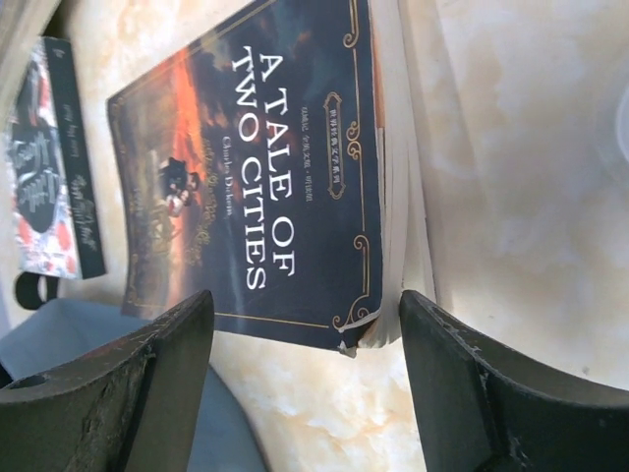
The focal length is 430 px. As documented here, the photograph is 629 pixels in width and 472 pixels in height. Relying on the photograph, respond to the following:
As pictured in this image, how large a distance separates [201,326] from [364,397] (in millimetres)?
106

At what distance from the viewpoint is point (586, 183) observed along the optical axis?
0.424 ft

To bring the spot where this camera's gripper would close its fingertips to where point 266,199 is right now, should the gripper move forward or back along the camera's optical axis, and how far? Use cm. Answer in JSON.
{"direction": "forward", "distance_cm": 3.5}

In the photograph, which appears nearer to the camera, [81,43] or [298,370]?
[298,370]

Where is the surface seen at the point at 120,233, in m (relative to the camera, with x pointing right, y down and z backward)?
(-0.158, -0.002, -0.346)

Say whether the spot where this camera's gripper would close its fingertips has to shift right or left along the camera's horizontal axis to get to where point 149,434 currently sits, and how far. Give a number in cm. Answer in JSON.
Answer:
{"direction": "left", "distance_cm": 3.2}

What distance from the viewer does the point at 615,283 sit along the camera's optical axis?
128mm

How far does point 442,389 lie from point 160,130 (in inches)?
8.32

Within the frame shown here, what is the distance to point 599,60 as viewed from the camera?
12.2 centimetres

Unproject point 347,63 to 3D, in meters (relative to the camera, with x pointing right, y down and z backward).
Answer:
(0.012, -0.061, -0.151)

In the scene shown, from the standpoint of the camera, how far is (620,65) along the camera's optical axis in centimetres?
11.9

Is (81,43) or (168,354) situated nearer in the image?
(168,354)

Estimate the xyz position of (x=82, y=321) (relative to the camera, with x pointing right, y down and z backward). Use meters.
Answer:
(-0.187, 0.068, -0.341)

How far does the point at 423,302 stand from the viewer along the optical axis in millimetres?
127

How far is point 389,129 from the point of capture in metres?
0.147

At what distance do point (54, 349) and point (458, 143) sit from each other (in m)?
0.309

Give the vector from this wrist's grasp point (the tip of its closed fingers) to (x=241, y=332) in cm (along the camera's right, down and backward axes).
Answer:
(-3.1, 2.3, -4.6)

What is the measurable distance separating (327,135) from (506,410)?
116mm

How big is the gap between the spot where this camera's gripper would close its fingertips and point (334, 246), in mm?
23

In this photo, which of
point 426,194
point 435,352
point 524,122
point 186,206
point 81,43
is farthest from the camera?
point 81,43

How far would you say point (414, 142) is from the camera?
0.161 m

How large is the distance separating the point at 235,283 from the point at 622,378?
152mm

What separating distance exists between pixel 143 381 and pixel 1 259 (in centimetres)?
67.7

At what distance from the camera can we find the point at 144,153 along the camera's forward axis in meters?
0.259

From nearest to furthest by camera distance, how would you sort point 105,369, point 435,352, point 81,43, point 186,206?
point 105,369
point 435,352
point 186,206
point 81,43

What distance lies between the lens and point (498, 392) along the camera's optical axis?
70mm

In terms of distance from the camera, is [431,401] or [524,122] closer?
[431,401]
